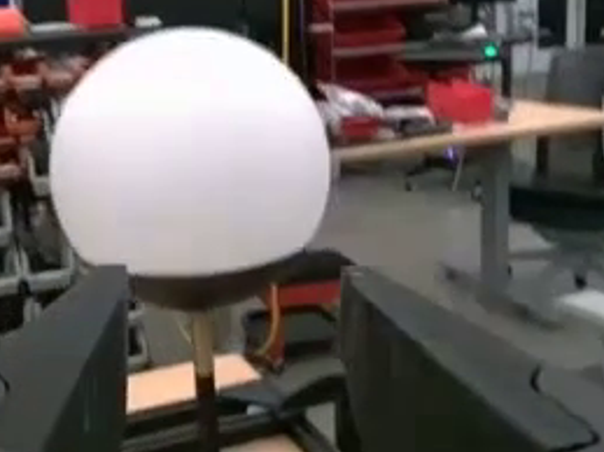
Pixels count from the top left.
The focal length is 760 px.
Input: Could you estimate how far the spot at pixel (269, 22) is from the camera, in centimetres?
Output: Approx. 486.7 centimetres.
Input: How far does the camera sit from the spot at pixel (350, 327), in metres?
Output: Approx. 0.104 metres.
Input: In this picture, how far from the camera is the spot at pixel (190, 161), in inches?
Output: Approx. 18.0 inches.
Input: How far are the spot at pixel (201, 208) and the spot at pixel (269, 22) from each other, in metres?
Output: Approx. 4.605 metres.
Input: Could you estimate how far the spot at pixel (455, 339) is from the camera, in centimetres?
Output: Approx. 8.5 centimetres.
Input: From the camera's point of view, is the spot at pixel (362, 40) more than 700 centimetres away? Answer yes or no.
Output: No.
